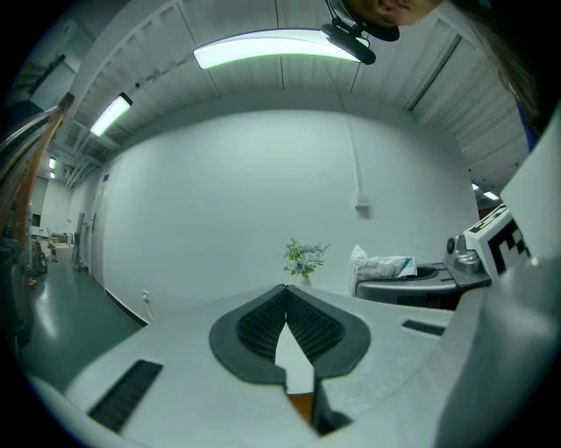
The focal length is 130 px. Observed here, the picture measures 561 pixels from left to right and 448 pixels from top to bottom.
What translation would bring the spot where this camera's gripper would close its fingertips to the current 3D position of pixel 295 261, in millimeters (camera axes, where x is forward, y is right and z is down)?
(409, 45, 105)

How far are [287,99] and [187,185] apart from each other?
1229 mm

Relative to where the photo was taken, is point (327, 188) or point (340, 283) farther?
point (327, 188)

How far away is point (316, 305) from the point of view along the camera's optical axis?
0.069 m

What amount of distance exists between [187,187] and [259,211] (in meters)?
0.668

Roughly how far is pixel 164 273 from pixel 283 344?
1.091m

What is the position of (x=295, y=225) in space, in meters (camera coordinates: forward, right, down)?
(0.810, 0.081, 0.021)

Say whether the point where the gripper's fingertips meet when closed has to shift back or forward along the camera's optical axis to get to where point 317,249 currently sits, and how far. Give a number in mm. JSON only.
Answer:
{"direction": "forward", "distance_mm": 465}

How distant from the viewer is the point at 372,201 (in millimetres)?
799

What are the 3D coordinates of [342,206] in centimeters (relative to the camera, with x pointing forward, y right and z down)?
(80.9, 38.3, -9.7)

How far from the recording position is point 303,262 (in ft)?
1.825

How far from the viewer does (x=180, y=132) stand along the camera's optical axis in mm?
1070

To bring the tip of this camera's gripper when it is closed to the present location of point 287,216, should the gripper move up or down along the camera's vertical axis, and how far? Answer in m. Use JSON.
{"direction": "up", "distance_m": 0.087}

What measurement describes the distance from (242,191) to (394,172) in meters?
1.169

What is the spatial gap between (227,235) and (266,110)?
1.155 metres

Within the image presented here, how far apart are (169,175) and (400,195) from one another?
1.943 meters

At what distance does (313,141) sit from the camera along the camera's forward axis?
90.6 cm

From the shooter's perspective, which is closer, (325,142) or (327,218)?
(327,218)

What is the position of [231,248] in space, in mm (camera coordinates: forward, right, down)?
(814, -328, 169)

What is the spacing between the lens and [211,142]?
985 millimetres

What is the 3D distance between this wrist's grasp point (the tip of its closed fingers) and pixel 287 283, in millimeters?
719

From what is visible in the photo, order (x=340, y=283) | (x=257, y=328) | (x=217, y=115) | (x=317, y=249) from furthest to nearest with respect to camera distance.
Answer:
1. (x=217, y=115)
2. (x=340, y=283)
3. (x=317, y=249)
4. (x=257, y=328)

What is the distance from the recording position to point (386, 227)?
30.04 inches

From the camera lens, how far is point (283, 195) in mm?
847

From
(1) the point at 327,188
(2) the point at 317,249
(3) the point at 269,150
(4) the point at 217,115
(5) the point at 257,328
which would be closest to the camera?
(5) the point at 257,328

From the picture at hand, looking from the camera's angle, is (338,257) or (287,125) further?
(287,125)

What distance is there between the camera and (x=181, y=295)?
78.3 centimetres
